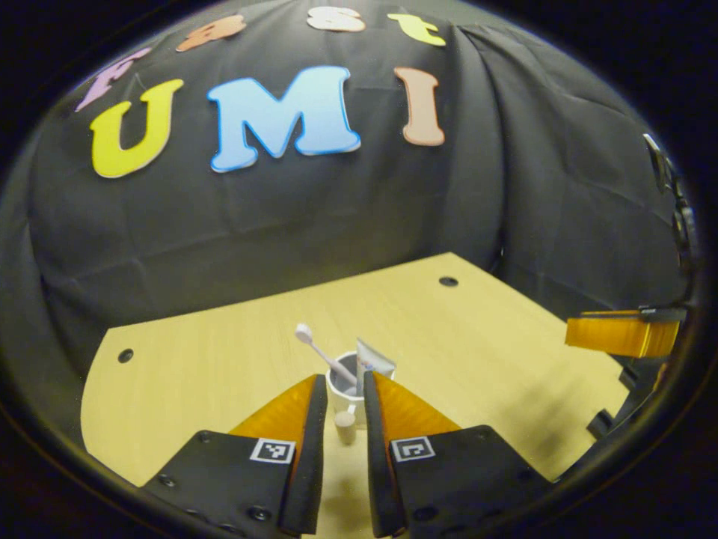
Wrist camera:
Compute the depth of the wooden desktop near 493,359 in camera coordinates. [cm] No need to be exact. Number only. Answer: 38
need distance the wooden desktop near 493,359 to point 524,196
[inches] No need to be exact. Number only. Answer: 26
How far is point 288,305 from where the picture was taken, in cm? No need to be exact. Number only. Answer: 57
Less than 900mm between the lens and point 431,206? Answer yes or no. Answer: yes
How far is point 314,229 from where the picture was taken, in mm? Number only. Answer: 636
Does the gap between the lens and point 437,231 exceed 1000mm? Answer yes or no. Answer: no
